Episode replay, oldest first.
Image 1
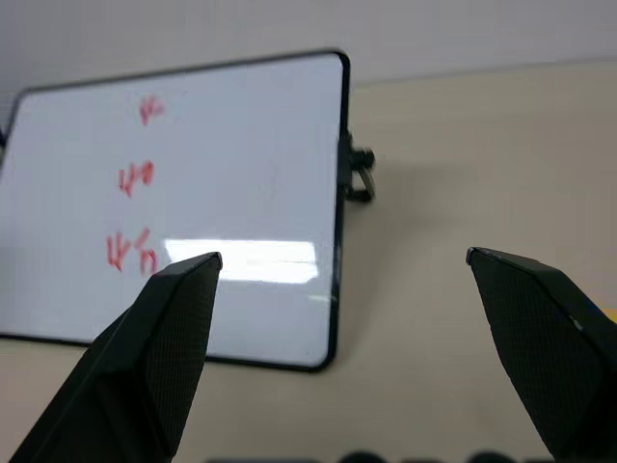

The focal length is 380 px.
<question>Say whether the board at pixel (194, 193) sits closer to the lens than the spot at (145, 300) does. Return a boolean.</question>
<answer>False</answer>
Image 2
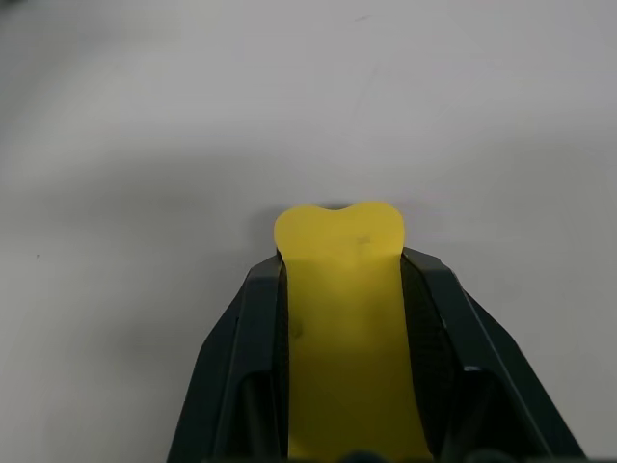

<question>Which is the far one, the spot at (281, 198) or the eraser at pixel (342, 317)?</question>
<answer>The spot at (281, 198).</answer>
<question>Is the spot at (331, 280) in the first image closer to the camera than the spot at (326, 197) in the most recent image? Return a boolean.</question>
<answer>False</answer>
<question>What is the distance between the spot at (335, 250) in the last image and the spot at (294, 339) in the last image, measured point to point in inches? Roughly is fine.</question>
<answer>1 inch.</answer>
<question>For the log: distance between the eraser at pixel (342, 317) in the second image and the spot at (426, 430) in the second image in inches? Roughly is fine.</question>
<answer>1 inch.</answer>
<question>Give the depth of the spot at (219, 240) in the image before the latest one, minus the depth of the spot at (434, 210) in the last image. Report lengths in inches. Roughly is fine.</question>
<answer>5 inches.</answer>
